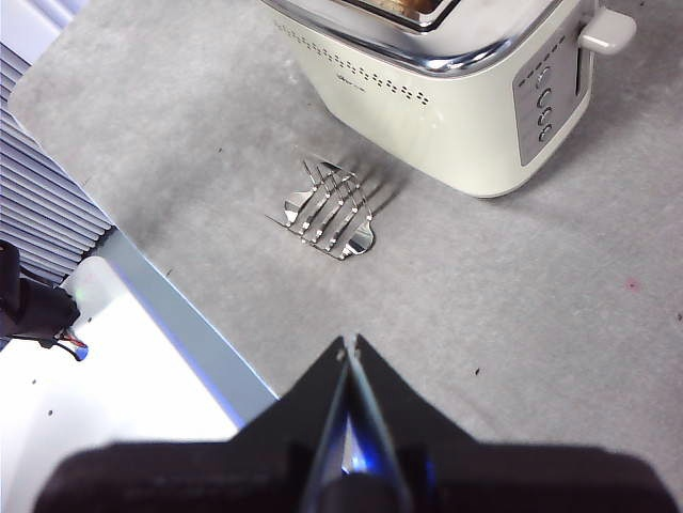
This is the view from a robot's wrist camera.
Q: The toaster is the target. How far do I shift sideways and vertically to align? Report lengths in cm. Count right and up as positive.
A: 7.2, 5.9
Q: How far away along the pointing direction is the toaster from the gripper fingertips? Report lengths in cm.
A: 20.2
